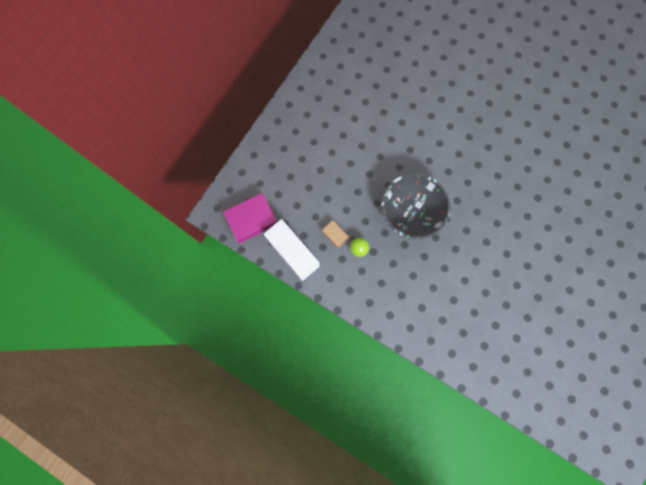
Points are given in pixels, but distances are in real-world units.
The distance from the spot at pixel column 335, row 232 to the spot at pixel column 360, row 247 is 70 millimeters.
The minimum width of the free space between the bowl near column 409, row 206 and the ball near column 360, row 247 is 62 millimeters.
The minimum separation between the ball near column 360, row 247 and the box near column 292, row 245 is 80 millimeters.
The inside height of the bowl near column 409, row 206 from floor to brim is 61 millimeters.
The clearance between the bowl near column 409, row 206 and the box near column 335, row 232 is 93 millimeters.
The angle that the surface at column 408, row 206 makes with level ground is 0 degrees.
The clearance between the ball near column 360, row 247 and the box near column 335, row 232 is 13 millimeters.
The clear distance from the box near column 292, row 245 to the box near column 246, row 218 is 11 millimeters.
